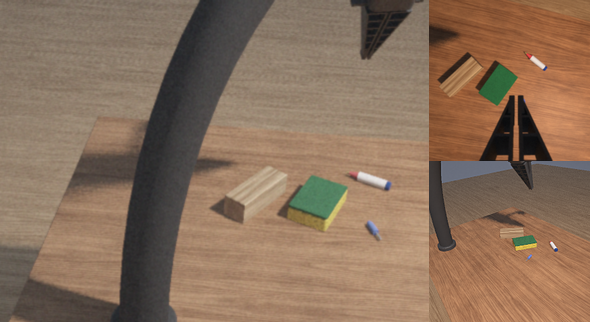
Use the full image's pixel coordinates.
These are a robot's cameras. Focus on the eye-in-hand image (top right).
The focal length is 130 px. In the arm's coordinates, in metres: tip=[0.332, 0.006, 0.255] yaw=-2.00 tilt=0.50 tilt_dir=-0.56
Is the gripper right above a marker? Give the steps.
Marker: pixel (537, 62)
Going straight down, the gripper lands at: (510, 84)
Gap right in the picture ~ 0.082 m
Gap up in the picture ~ 0.067 m
Picture right, in the arm's axes = (cos(yaw), sin(yaw)) = (cos(-2.00), sin(-2.00)) = (-0.416, -0.909)
Picture up, in the arm's axes = (-sin(yaw), cos(yaw)) = (0.909, -0.416)
Move = gap right * picture right + gap up * picture up = 0.082 * (-0.416, -0.909) + 0.067 * (0.909, -0.416) = (0.027, -0.102) m
Goal = tip + move = (0.332, 0.006) + (0.027, -0.102) = (0.359, -0.096) m
Distance to move = sqrt(0.027**2 + (-0.102)**2) = 0.106 m
Lined up (within 0.02 m)? 0.106 >= 0.02, so no
